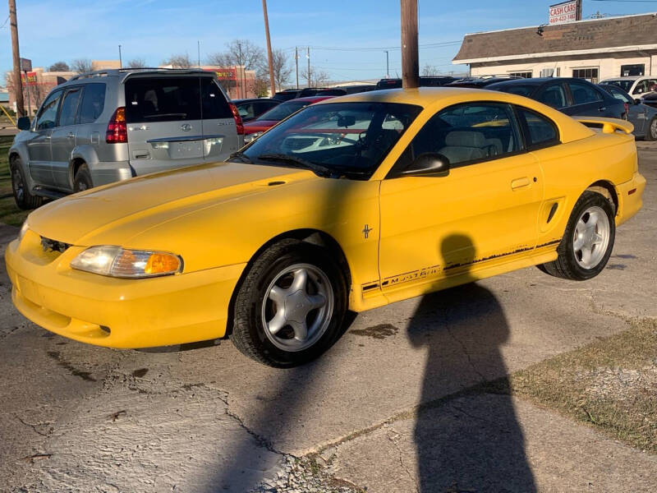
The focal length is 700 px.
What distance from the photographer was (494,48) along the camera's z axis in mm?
39594

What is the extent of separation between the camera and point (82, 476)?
9.45 feet

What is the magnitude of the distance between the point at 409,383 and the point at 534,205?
1.87m

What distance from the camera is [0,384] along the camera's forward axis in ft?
12.5

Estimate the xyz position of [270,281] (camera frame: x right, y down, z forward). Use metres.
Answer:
(-0.31, 0.19, 3.78)

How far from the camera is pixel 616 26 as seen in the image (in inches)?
1398

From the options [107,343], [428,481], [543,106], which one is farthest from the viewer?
[543,106]

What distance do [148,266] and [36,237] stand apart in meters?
1.18

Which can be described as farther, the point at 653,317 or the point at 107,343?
the point at 653,317

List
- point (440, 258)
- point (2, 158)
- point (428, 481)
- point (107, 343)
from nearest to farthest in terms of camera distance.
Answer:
point (428, 481) → point (107, 343) → point (440, 258) → point (2, 158)

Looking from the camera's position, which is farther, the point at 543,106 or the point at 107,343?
the point at 543,106

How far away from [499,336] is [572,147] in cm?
173

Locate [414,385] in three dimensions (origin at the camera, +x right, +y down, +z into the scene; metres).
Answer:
(0.45, 0.73, 3.66)

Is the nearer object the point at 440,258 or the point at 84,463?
the point at 84,463

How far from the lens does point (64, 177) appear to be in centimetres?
844

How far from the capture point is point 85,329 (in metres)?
3.68

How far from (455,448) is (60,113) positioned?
7.34m

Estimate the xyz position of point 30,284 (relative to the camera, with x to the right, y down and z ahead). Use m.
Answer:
(-1.68, 0.21, 3.94)

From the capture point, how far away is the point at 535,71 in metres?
38.1

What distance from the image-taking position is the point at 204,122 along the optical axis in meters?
7.90

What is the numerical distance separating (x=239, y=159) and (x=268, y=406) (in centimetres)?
225

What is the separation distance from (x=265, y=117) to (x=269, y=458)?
11.1 meters

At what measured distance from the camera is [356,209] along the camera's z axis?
4.09 meters
